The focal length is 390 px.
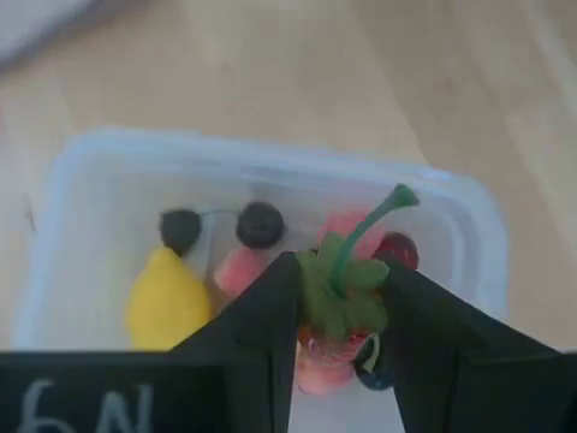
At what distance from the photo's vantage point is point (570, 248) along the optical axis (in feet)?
0.649

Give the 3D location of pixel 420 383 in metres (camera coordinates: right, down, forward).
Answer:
(0.024, 0.031, 0.071)

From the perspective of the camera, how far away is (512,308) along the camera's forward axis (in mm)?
199

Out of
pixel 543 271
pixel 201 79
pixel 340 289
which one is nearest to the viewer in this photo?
pixel 340 289

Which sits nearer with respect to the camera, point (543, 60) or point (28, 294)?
point (543, 60)

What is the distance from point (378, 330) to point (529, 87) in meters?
0.189

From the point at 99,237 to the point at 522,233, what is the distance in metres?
0.243

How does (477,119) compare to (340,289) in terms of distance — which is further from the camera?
(477,119)

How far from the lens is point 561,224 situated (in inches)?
7.86

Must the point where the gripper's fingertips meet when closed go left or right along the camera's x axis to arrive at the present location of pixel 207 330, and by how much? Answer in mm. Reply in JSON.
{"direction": "left", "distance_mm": 27}

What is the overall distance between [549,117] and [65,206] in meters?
0.288

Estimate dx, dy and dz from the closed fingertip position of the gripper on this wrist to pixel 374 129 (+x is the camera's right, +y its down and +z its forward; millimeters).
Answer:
(35, -68, 111)

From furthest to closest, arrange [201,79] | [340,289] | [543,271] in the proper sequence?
[201,79], [543,271], [340,289]

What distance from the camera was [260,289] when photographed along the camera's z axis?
8.1 centimetres

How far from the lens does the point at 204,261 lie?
0.222 meters

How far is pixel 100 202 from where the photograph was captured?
9.49 inches

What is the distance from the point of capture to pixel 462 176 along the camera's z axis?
0.209m

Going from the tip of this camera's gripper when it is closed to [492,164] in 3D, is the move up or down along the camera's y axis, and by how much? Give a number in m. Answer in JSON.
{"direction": "up", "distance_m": 0.047}

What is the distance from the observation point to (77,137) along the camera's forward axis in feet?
0.814

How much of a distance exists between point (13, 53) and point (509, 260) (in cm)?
32.8

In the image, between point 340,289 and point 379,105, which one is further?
point 379,105

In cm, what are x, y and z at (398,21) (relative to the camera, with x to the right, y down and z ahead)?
(6.4, -11.4, 22.4)

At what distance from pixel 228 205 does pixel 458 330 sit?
6.79 inches

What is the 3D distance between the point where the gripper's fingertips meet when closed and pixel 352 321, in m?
0.019

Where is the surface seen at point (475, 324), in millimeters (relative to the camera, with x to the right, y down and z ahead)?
(32, 18, 65)

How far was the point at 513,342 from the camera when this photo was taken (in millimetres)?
59

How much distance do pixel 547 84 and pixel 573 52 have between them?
0.91 inches
